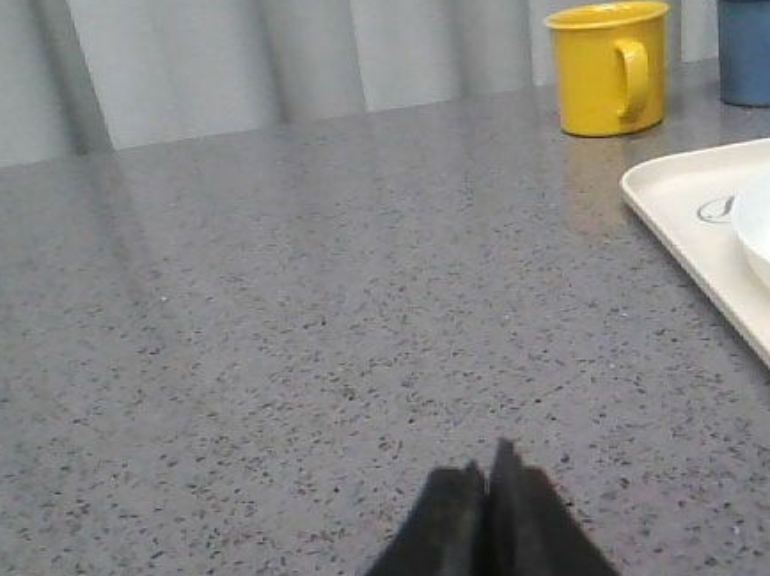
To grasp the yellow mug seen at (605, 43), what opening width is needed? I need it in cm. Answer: 6.2 cm
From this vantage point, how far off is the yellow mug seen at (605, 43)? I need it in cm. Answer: 50.5 cm
